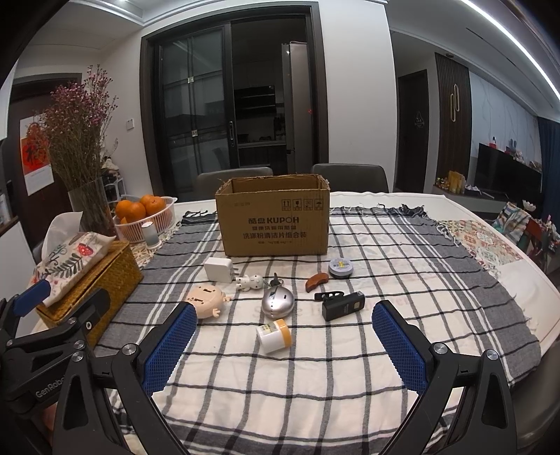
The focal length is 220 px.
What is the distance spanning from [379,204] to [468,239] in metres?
0.362

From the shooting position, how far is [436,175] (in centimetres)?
231.0

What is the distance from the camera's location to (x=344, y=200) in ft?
2.631

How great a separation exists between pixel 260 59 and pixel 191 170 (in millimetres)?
2663

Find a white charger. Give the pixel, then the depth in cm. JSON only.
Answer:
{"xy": [217, 268], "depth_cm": 40.0}

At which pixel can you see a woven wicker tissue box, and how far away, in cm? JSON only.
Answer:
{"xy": [102, 277], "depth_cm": 29.4}

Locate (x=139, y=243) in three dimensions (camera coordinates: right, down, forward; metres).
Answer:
(-0.463, 0.007, 0.587)

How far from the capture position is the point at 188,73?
129.4 centimetres

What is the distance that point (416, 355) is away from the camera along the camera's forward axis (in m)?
0.061

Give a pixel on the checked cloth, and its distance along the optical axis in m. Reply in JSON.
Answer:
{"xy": [385, 259], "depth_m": 0.450}

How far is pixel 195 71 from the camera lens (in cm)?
129.3

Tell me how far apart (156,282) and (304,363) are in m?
0.355

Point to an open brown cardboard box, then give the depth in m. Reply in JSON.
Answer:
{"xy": [274, 220], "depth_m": 0.435}

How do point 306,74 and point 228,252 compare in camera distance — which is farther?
point 306,74

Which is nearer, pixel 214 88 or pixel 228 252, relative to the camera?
pixel 228 252

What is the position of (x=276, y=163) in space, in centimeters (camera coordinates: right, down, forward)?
(-11.9, -131.9, 349.9)

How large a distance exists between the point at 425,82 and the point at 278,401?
144.71 inches

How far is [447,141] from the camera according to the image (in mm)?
2035

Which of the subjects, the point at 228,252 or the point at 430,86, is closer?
the point at 228,252

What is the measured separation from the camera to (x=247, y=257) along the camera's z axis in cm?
49.2

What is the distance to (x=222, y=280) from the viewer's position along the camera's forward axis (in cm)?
41.3
